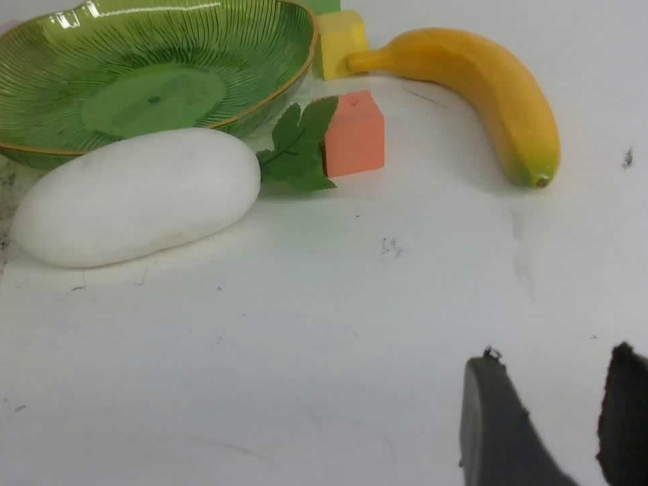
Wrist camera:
What's the z-distance of the radish near 138,196 from the camera, in millimetres? Roughly is fine. ~303 millimeters.
Could you check which is nearer to the camera, the point at 371,321 or the point at 189,115? The point at 371,321.
What's the distance from my viewpoint to the point at 573,284, in millimetres? Roughly is fine. ~290 millimeters.
